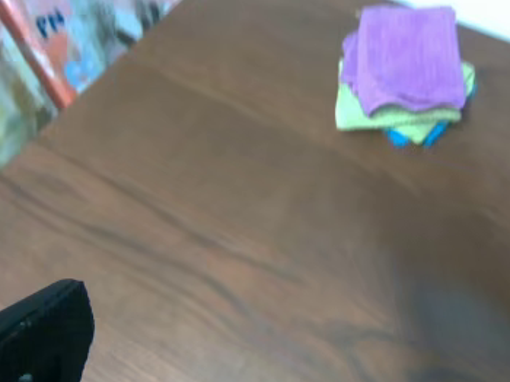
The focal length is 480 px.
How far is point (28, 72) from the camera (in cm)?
90.9
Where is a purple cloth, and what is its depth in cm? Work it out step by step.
Position in the image: (405, 64)
Edge pixels: (346, 62), (458, 54)
Span in pixels = sqrt((458 - 346)**2 + (62 - 54)**2) = 112 px
Real span ~ 14.6 cm
Distance = focal length * real span / span in pixels = 480 * 14.6 / 112 = 62.6 cm
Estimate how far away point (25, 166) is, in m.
0.644
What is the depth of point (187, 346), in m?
0.520
